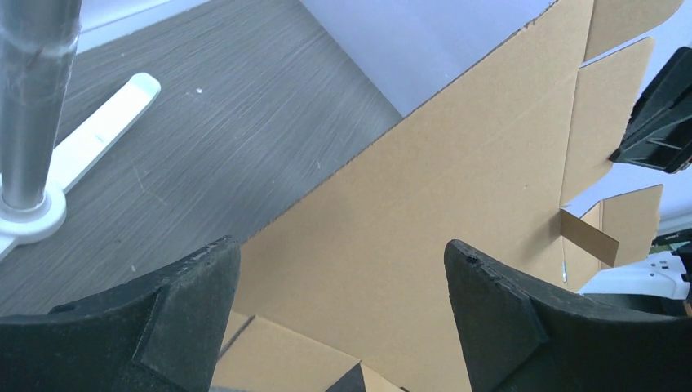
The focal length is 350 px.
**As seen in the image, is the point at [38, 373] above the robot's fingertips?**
No.

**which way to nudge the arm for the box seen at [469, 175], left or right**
right

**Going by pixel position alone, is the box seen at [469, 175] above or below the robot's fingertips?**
Above.

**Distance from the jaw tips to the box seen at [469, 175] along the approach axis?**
Approx. 2.7 inches.

